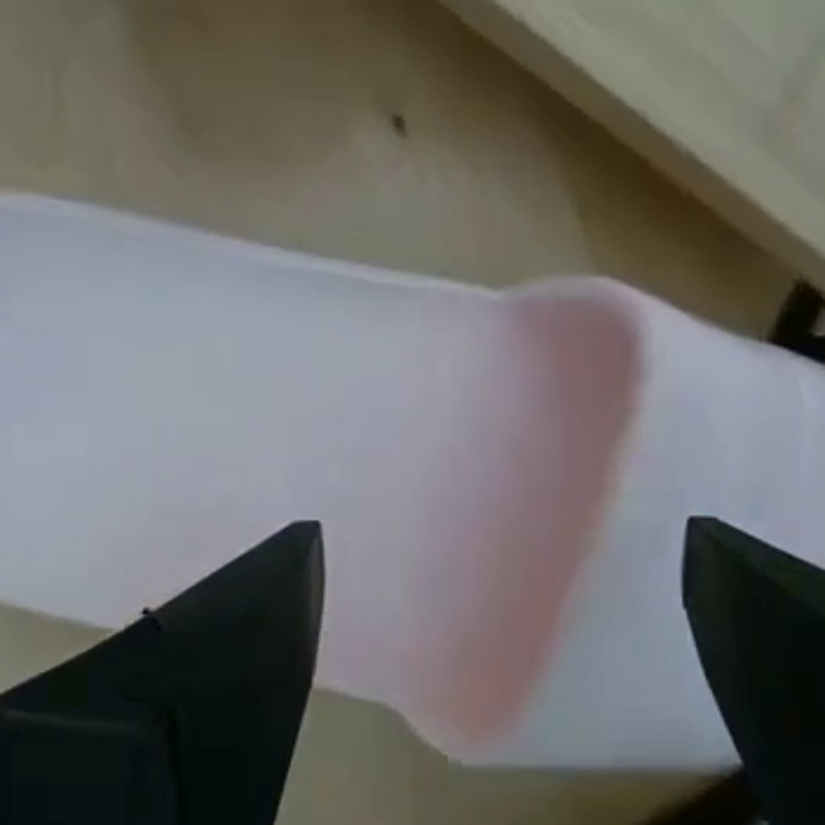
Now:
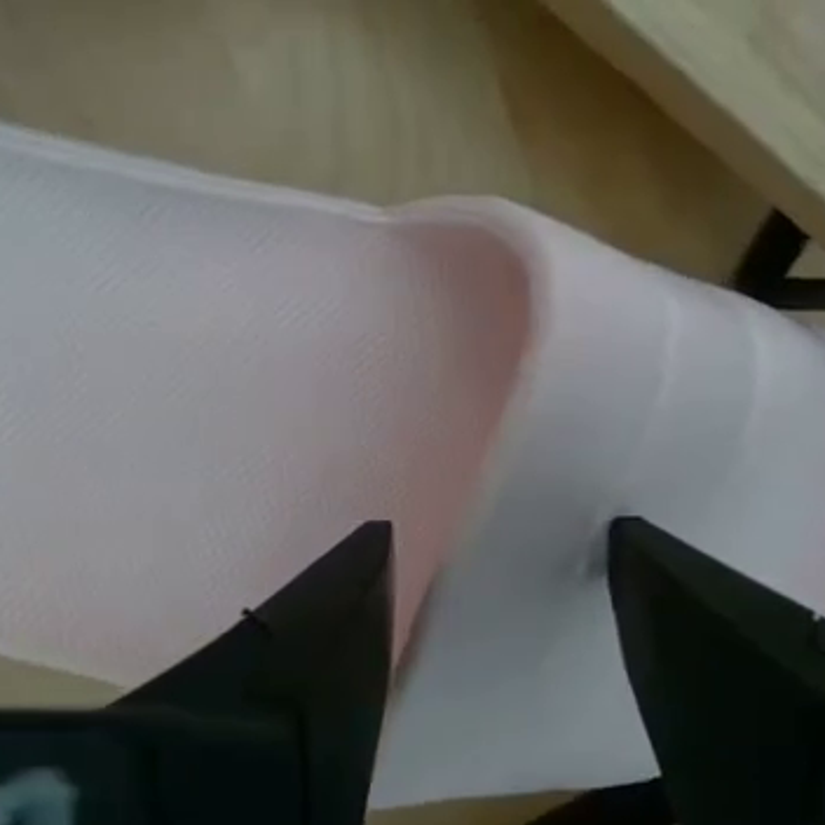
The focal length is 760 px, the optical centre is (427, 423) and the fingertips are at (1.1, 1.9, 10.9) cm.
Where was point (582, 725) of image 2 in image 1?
[680, 700]
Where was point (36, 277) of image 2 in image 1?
[222, 347]
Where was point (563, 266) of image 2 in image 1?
[656, 328]
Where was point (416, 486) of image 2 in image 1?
[539, 516]
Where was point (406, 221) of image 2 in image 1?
[511, 299]
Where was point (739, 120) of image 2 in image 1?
[765, 209]
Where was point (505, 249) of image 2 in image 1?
[608, 317]
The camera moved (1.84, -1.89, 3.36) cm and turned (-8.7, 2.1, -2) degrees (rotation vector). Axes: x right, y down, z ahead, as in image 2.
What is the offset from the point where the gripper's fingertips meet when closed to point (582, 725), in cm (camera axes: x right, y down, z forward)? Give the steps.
Same point in image 1: (680, 700)
Lens distortion: small
With the camera's turn undone = (680, 700) rotated by (8.7, -2.1, 2) degrees = (632, 581)
Parallax in y = 581 - 725 = -144 px
Pixels from centre = 581 - 423 = 158 px
Depth = (focal length · move down - pixels from centre · move ahead) / parallax = (760 · (-1.89) - 158 · 3.36) / (-144) = (-1436.4 - 530.88) / (-144) = -1967.28 / (-144) = 13.7 cm
Right of the camera = (x - centre x) · depth / focal length = (582 - 427) · 13.7 / 760 = 2.8 cm
Down from the camera = (y - centre y) · depth / focal length = (725 - 423) · 13.7 / 760 = 5.4 cm
Offset = (right, down, depth) - fingertips = (2.8, 5.4, 13.7) - (1.1, 1.9, 10.9) = (1.7, 3.5, 2.8) cm
Would closing now pinch that exact spot? no
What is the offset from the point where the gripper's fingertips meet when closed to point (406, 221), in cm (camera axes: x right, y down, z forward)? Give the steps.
Same point in image 1: (511, 299)
Lens distortion: small
With the camera's turn undone = (511, 299) rotated by (8.7, -2.1, 2) degrees = (492, 180)
Parallax in x = 492 - 406 = 86 px
Pixels from centre = 492 - 427 = 65 px
Depth = (focal length · move right - pixels from centre · move ahead) / parallax = (760 · 1.84 - 65 · 3.36) / 86 = (1398.4 - 218.4) / 86 = 1180 / 86 = 13.7 cm
Right of the camera = (x - centre x) · depth / focal length = (406 - 427) · 13.7 / 760 = -0.4 cm
Down from the camera = (y - centre y) · depth / focal length = (221 - 423) · 13.7 / 760 = -3.6 cm
Offset = (right, down, depth) - fingertips = (-0.4, -3.6, 13.7) - (1.1, 1.9, 10.9) = (-1.5, -5.5, 2.8) cm
Would closing now pinch that exact spot? no
